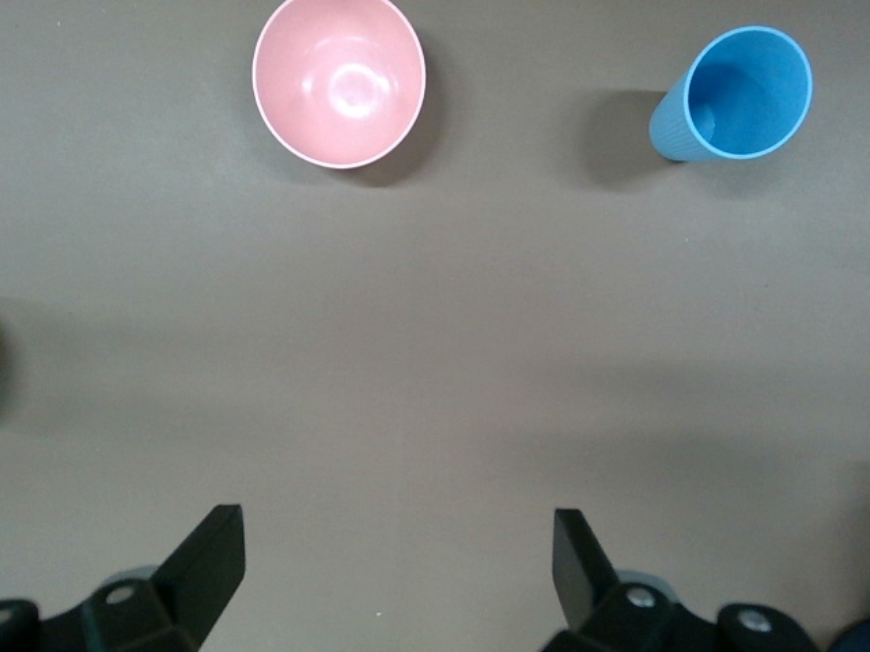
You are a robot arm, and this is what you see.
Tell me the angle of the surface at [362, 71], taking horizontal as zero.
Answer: 10°
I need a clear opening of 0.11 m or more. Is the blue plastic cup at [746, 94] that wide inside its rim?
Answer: no
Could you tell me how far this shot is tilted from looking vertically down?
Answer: 10°
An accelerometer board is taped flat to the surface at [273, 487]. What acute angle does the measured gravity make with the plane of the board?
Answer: 90°
